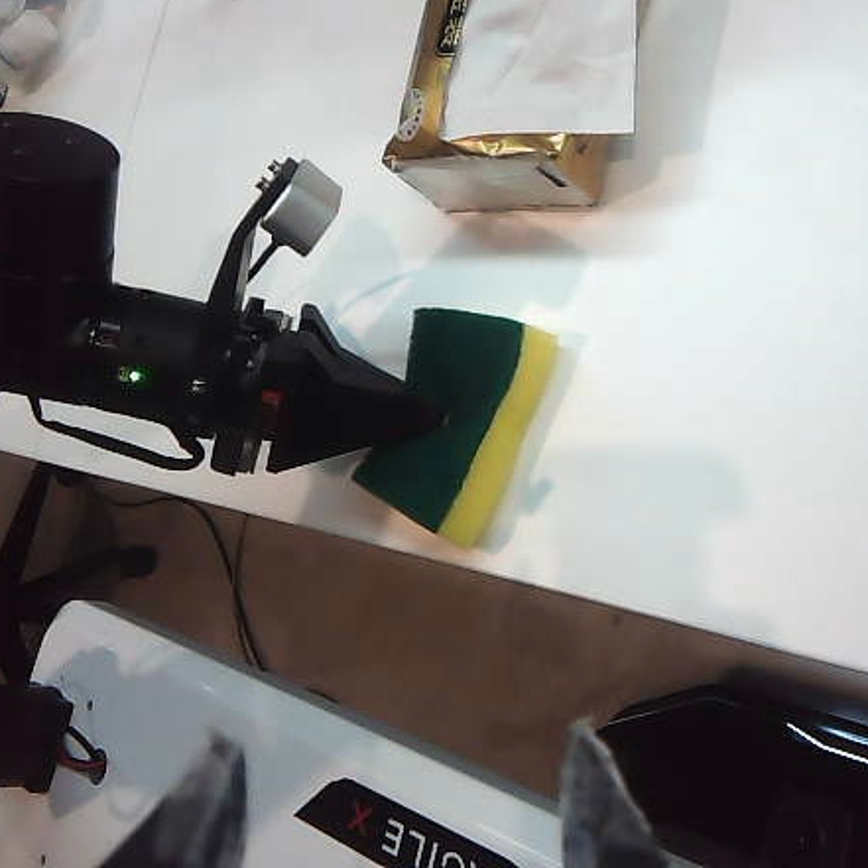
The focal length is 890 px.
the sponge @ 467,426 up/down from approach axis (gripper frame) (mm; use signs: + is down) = 143
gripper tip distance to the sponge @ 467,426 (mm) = 310
